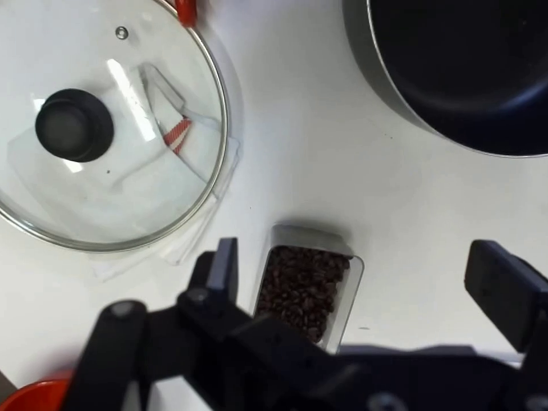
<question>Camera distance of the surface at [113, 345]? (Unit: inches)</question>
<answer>Around 3.7 in.</answer>
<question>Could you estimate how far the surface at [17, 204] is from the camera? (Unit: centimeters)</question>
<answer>Around 40.1 cm.</answer>
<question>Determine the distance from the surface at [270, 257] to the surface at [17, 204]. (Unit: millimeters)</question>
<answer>Around 248 mm.</answer>
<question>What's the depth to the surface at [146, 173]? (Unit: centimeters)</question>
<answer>Around 37.3 cm.</answer>
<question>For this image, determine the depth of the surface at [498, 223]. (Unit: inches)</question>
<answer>Around 17.5 in.</answer>
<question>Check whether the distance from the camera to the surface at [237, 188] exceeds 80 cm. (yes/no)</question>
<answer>No.</answer>
